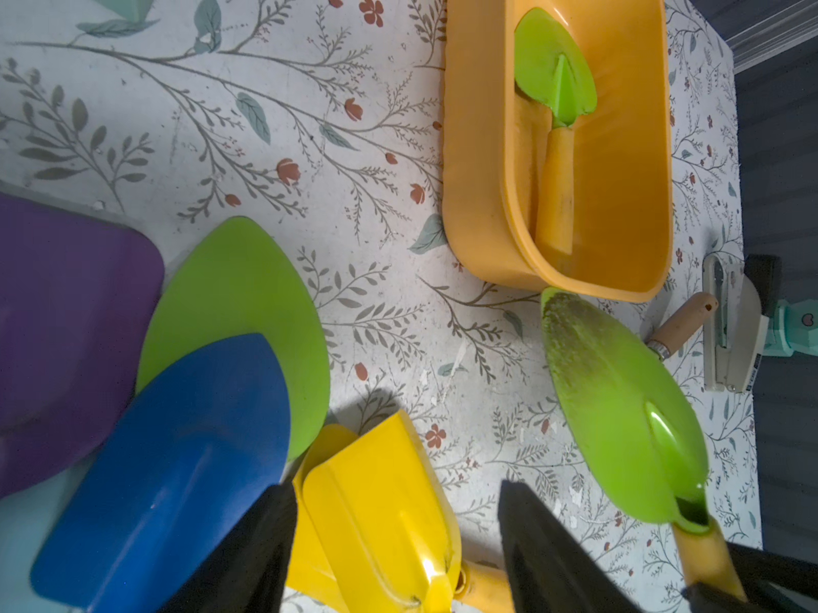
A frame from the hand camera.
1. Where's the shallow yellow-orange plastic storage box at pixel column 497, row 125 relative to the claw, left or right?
That's right.
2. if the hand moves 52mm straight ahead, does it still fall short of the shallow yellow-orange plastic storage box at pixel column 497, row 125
yes
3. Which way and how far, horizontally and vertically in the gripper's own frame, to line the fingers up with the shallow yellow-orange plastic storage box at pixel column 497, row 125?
You'd move 50mm to the right and 86mm up.
